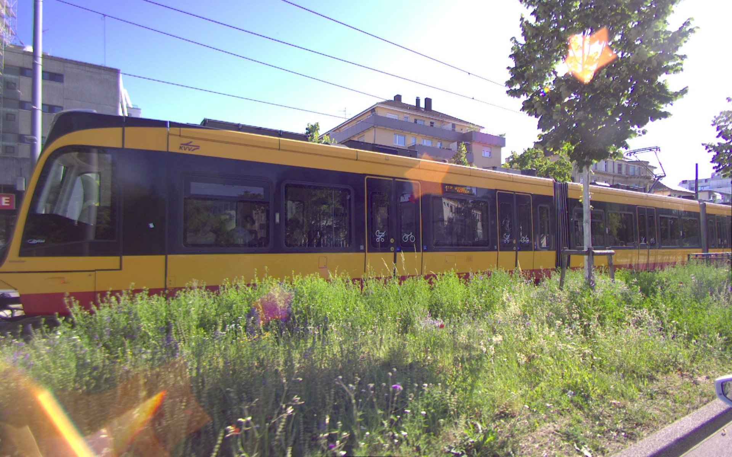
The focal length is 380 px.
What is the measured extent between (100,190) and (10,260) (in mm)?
1382

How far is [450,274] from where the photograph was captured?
24.9 feet

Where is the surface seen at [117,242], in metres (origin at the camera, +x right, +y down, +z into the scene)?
(-3.85, 0.17, 5.75)

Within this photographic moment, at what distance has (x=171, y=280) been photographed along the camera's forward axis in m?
6.02

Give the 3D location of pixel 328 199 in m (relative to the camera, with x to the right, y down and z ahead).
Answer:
(-0.83, -0.62, 7.63)

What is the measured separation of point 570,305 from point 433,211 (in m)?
5.91

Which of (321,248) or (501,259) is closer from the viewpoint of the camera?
(321,248)

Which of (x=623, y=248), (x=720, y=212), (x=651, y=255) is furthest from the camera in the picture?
(x=720, y=212)

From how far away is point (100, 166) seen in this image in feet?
18.3

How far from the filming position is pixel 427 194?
8.90m

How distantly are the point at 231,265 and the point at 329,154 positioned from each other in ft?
9.19

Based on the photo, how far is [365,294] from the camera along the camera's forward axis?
6.74 meters

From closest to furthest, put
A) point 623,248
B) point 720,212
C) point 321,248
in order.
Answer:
point 321,248, point 623,248, point 720,212

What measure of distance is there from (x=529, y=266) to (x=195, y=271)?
882 cm

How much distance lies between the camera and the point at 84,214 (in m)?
5.46

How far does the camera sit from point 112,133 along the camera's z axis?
18.6 ft

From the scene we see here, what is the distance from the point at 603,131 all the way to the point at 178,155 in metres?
6.86

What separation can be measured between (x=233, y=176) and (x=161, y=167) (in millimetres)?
1101

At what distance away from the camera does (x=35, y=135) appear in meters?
5.22

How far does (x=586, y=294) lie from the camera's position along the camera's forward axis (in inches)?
225

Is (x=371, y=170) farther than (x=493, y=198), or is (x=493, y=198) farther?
(x=493, y=198)

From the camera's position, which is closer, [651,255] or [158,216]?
[158,216]

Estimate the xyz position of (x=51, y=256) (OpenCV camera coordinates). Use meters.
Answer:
(-4.40, 0.33, 5.20)
